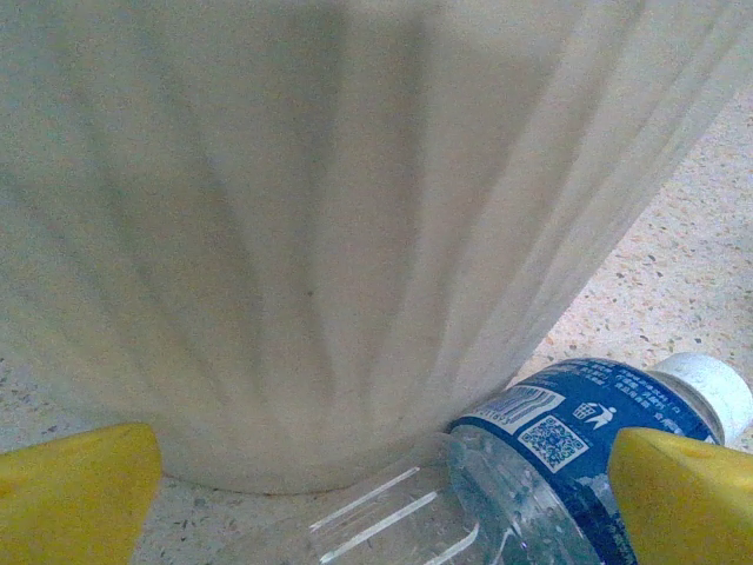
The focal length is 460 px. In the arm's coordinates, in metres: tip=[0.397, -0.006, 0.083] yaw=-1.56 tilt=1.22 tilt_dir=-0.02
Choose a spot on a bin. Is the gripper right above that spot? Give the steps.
Bin: at (294, 236)
Where the gripper would land: (363, 540)
Error right in the image ≈ -0.015 m
Error up in the image ≈ 0.001 m
Image right, in the arm's axes = (cos(yaw), sin(yaw)) = (cos(-1.56), sin(-1.56)) = (0.011, -1.000)
Image up, in the arm's axes = (-sin(yaw), cos(yaw)) = (1.000, 0.011)
Move = error right × image right + error up × image up = -0.015 × (0.011, -1.000) + 0.001 × (1.000, 0.011) = (0.001, 0.015) m
Target = tip + move = (0.397, -0.006) + (0.001, 0.015) = (0.398, 0.009) m
Distance to move = √(0.001² + 0.015²) = 0.015 m
Lined up (within 0.02 m)? 0.015 < 0.02, so yes
